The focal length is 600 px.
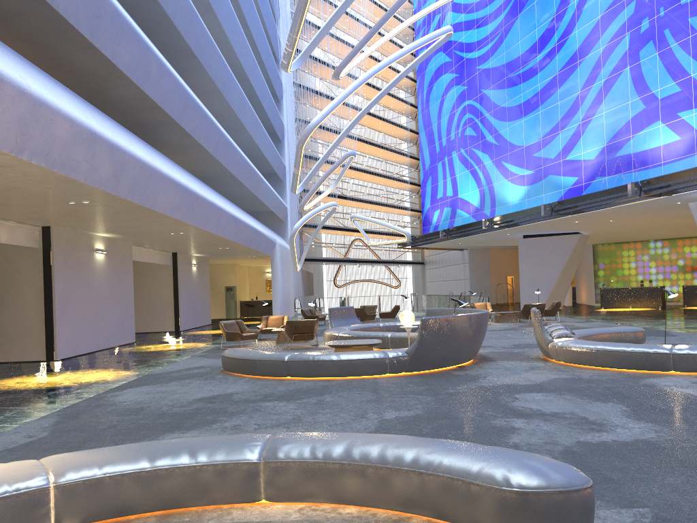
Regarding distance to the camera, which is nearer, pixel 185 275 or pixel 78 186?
pixel 78 186

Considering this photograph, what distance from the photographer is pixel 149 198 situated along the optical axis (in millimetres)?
12931

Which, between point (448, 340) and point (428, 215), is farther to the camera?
point (428, 215)

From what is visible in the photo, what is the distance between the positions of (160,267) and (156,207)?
13250 mm

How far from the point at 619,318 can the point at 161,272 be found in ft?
62.2

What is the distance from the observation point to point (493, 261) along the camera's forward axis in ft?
151

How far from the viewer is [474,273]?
45.5m

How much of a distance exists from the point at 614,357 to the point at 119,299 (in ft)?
49.8

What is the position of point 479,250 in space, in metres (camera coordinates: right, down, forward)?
(9.89, -2.40, 45.53)

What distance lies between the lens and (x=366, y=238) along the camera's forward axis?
1571 inches

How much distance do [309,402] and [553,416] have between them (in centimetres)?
316

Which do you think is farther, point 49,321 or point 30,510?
point 49,321

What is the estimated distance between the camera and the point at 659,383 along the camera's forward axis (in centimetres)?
859

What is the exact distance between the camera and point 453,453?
392 centimetres

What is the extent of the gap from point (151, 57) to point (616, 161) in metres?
17.8

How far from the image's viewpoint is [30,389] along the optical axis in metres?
10.5

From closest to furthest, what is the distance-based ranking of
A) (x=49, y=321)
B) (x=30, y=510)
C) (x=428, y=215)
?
(x=30, y=510)
(x=49, y=321)
(x=428, y=215)

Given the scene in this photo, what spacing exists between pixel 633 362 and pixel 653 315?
1664cm

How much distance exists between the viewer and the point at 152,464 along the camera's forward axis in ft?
13.5

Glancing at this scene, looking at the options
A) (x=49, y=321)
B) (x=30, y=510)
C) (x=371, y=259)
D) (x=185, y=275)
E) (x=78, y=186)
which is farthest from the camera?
(x=371, y=259)

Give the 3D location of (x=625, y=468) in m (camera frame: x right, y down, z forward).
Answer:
(2.21, 1.48, 4.81)

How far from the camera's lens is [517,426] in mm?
6352

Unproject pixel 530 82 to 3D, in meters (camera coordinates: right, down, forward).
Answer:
(8.57, -9.41, 28.39)
